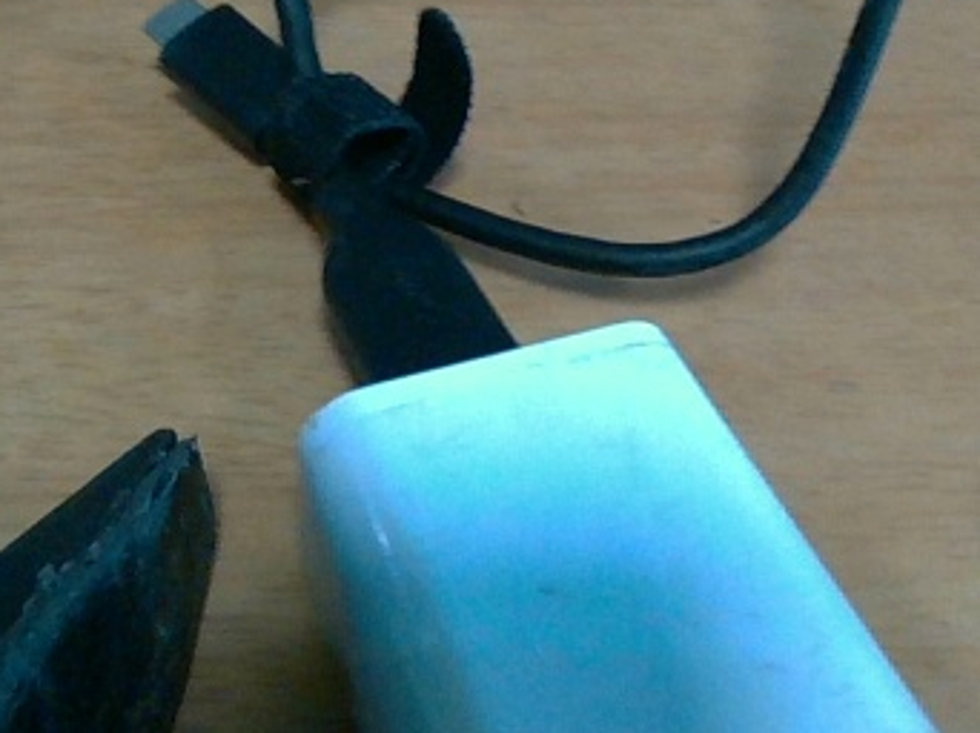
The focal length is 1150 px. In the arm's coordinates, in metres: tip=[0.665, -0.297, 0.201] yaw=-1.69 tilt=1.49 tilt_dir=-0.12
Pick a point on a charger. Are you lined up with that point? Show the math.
Charger: pixel (603, 645)
Spot straight below the gripper: (645, 488)
Offset right in the picture ~ -0.005 m
Offset up in the picture ~ -0.018 m
Picture right, in the arm's axes = (cos(yaw), sin(yaw)) = (cos(-1.69), sin(-1.69)) = (-0.119, -0.993)
Picture up, in the arm's axes = (-sin(yaw), cos(yaw)) = (0.993, -0.119)
Move = offset right * picture right + offset up * picture up = -0.005 * (-0.119, -0.993) + (-0.018) * (0.993, -0.119) = (-0.017, 0.007) m
Target = tip + move = (0.665, -0.297) + (-0.017, 0.007) = (0.648, -0.290) m
Length of the move = sqrt((-0.017)**2 + 0.007**2) = 0.018 m
Lined up (within 0.02 m)? 0.018 < 0.02, so yes
